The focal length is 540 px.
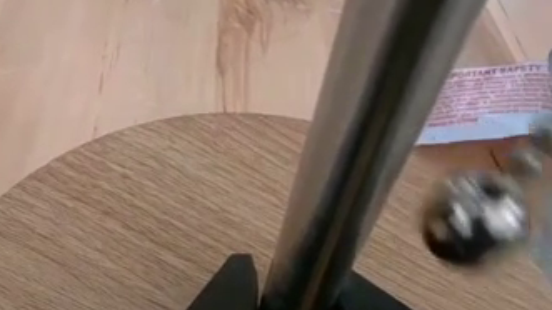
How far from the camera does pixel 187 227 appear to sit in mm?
119

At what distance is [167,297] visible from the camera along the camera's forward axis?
0.107 meters

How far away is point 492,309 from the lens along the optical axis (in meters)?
0.121

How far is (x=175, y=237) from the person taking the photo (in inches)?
4.57
